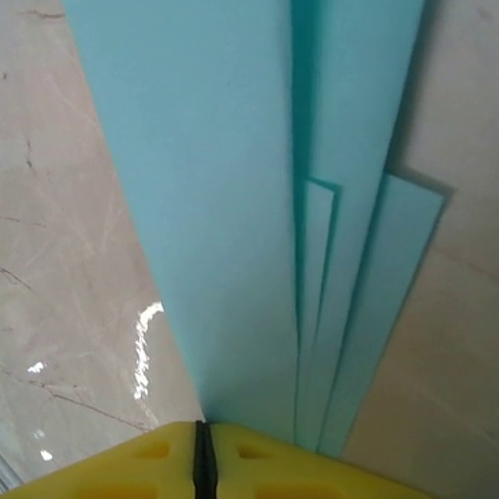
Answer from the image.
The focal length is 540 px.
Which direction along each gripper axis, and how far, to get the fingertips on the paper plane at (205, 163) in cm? left by 0.1, then up by 5.0, then forward by 0.4
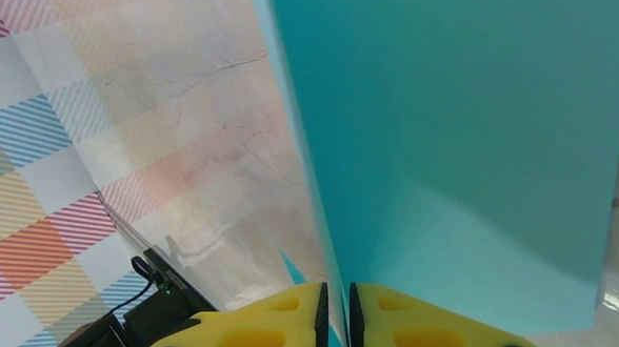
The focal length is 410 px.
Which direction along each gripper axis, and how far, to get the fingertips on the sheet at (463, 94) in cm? right by 2.6, then up by 4.4, then forward by 1.5
